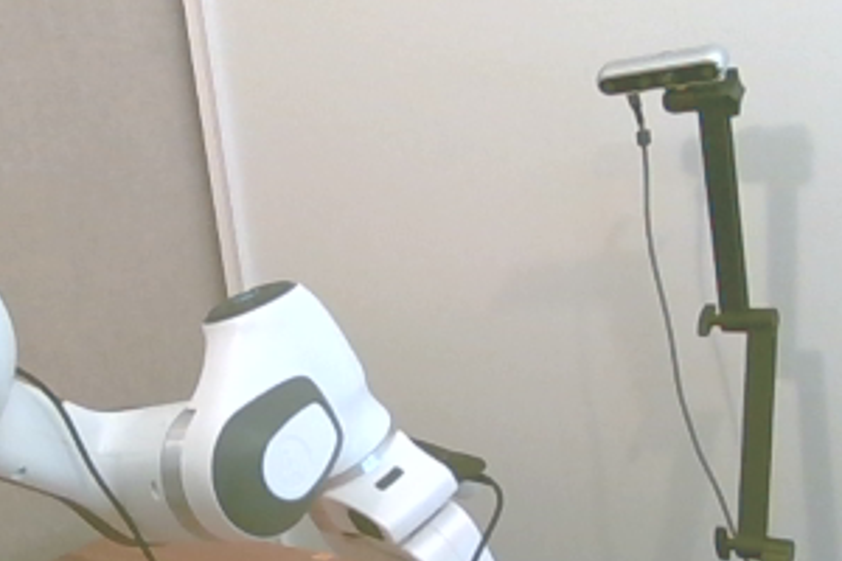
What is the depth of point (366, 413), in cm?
76.0
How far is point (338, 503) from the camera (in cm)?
75.8
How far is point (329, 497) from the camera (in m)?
0.76
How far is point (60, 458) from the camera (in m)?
0.71
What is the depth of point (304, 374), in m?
0.72
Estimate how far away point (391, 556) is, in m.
0.80
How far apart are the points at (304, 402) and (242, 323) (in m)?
0.07
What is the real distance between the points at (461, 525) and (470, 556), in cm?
2.2
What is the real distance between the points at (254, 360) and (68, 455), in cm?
13.6
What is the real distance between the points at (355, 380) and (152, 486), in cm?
15.4
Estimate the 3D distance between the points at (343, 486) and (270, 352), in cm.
11.4
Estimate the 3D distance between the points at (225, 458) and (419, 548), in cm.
15.4
